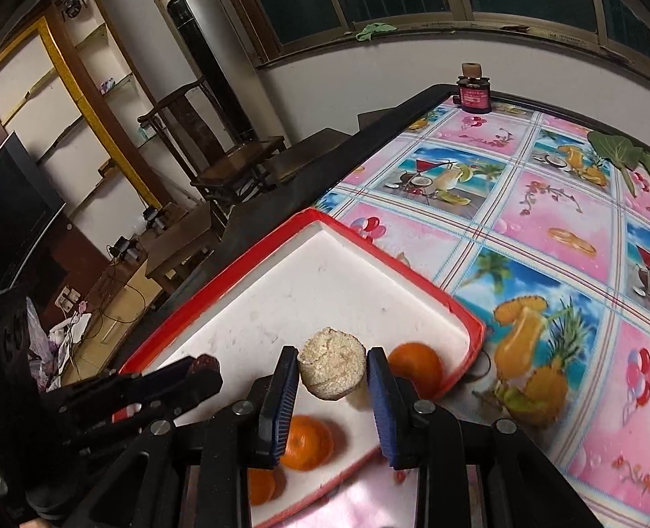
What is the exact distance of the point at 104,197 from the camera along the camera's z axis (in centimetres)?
139.4

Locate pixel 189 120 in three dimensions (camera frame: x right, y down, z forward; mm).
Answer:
(-754, -812, 1277)

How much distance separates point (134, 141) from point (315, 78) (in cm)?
122.9

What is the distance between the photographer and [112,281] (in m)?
1.389

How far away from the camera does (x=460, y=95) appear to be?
38.0cm

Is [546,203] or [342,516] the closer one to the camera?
[342,516]

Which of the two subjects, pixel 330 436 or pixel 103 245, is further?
pixel 103 245

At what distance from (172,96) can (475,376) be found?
1.673m

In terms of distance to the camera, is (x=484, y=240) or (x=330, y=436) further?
(x=484, y=240)

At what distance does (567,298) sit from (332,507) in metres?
0.228

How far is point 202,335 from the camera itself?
0.833 ft

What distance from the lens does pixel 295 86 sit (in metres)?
1.574

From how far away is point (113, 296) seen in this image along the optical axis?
50.12 inches

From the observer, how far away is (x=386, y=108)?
131.1 centimetres

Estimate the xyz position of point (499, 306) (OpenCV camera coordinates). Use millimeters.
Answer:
(130, 30, 177)

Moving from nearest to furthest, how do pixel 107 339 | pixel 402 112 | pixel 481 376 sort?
pixel 481 376
pixel 402 112
pixel 107 339

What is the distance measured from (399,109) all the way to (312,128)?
1513 mm

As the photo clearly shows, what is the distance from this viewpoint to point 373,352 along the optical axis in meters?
0.111

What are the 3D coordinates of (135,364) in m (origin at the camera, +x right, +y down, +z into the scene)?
(-0.203, 0.102, 0.234)

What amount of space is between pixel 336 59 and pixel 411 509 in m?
1.705

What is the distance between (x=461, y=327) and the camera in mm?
172

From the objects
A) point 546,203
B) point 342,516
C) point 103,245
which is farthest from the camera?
point 103,245

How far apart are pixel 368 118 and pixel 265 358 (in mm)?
1276
